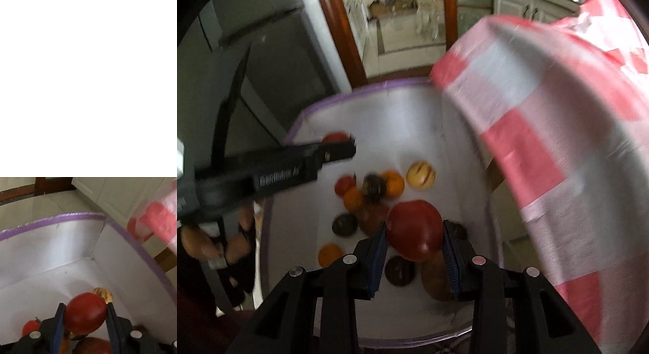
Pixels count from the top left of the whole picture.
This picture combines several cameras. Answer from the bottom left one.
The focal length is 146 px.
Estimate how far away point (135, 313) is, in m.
0.259
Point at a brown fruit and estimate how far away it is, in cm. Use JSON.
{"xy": [94, 353], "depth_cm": 17.0}
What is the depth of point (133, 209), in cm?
87.5
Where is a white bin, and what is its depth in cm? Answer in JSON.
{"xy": [30, 248], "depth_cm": 20.5}
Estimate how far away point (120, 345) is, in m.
0.070
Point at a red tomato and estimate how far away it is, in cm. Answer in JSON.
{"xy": [85, 313], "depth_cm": 10.0}
